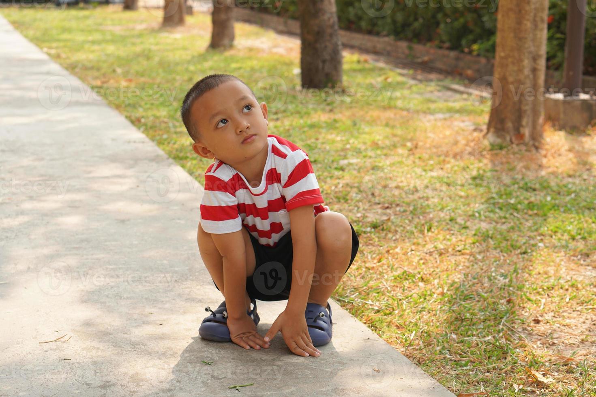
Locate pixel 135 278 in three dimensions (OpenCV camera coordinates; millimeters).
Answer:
(-683, 335, 2809)

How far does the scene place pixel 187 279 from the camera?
2812 mm

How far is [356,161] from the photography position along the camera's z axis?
4969mm

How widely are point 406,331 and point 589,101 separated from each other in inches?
168

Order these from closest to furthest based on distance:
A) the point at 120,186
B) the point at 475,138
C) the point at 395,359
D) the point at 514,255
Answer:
the point at 395,359, the point at 514,255, the point at 120,186, the point at 475,138

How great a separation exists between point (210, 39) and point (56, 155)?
27.8ft

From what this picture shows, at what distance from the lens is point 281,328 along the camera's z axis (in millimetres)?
2236

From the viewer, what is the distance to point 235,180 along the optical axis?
2227 mm

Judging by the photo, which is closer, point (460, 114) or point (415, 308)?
point (415, 308)

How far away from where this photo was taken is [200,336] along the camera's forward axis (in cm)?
237

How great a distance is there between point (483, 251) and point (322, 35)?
464 cm

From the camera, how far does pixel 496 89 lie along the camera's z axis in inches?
213

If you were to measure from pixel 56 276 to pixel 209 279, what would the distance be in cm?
65

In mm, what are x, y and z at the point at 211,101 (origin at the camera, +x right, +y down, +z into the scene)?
(-277, -309, 2129)

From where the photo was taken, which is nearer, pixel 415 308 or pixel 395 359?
pixel 395 359

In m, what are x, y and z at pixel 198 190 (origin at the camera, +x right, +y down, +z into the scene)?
(-0.60, -0.05, 4.00)

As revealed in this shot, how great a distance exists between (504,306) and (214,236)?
1.35 meters

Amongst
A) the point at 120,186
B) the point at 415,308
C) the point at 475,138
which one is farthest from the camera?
the point at 475,138

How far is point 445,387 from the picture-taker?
2.18 m

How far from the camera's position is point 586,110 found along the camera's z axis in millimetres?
5992

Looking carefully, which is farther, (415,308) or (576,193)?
(576,193)

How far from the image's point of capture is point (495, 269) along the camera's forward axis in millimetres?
3191

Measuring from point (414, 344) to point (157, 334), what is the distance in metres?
0.94
